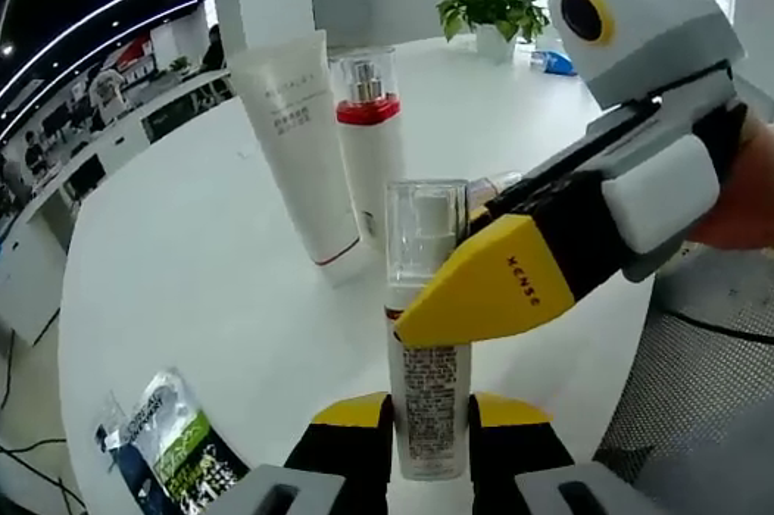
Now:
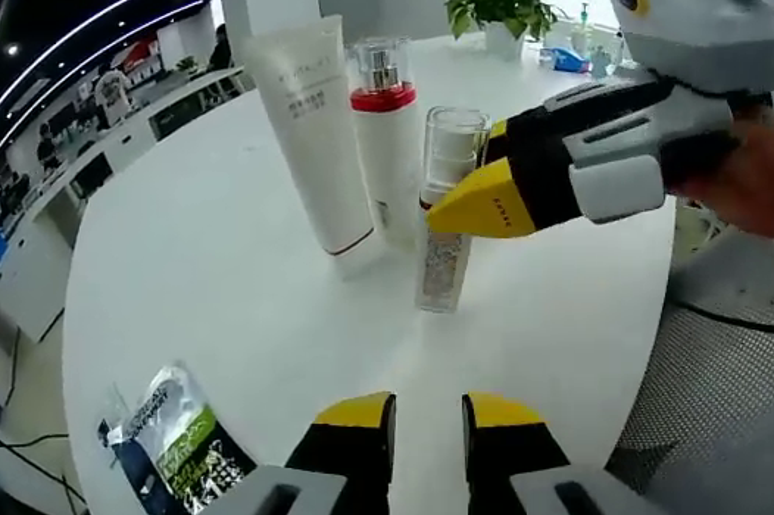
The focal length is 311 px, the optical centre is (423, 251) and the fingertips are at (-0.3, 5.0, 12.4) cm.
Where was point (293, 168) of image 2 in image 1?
[279, 180]
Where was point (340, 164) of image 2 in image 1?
[325, 177]
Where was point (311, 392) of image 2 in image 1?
[300, 397]
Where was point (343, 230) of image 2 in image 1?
[329, 241]
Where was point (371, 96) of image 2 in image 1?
[356, 109]
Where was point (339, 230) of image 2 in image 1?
[325, 241]
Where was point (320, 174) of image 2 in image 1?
[305, 187]
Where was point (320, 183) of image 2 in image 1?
[306, 195]
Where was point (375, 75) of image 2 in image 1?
[360, 88]
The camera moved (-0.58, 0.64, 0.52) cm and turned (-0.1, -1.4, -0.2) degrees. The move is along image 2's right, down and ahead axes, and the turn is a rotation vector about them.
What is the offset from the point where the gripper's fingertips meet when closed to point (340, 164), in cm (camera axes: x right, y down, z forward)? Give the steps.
Same point in image 1: (325, 177)
Lens distortion: small
Without the rotation = (325, 177) rotated by (0.1, 1.4, 0.2) degrees = (334, 177)
Disparity in y = 177 - 164 = 13 px
Pixels from centre = 177 - 251 = -74 px
Depth = (focal length · move down - pixels from centre · move ahead) / disparity = (311 · 0.64 - (-74) · 0.52) / 13 = (199.04 - (-38.48)) / 13 = 237.52 / 13 = 18.3 cm
Right of the camera ≈ -5.1 cm
Down from the camera ≈ -5.4 cm
Offset = (right, down, depth) - fingertips = (-5.1, -5.4, 18.3) - (-0.3, 5.0, 12.4) = (-4.8, -10.4, 5.9) cm
If I closed now, would that point be between the fingertips? no
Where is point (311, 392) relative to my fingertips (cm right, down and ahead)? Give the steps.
Same point in image 1: (300, 397)
Lens distortion: too large to triangulate
Estimated depth ≈ 17.8 cm
Right of the camera ≈ -7.3 cm
Down from the camera ≈ 9.1 cm
Offset = (right, down, depth) - fingertips = (-7.3, 9.1, 17.8) - (-0.3, 5.0, 12.4) = (-7.0, 4.1, 5.4) cm
If I closed now, would that point be between the fingertips? no
